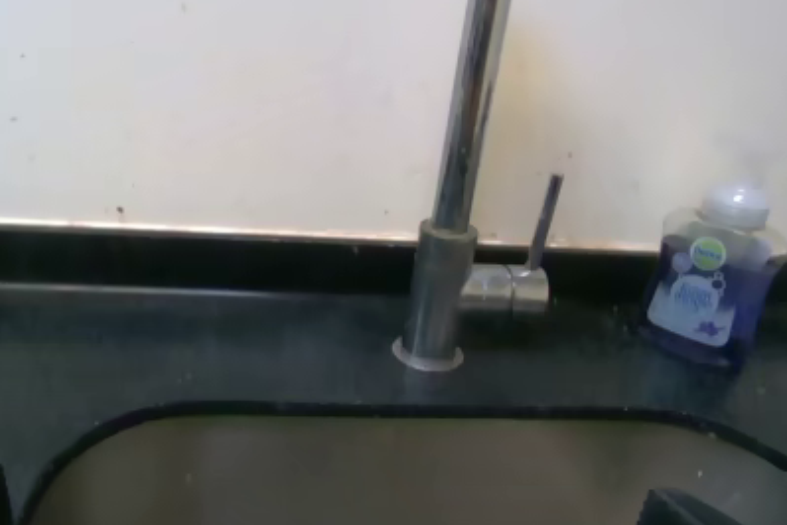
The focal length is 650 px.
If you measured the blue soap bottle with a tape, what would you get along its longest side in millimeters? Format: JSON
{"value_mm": 113}
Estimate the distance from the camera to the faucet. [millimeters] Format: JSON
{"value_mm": 372}
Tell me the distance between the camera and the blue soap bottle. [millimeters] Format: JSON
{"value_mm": 391}
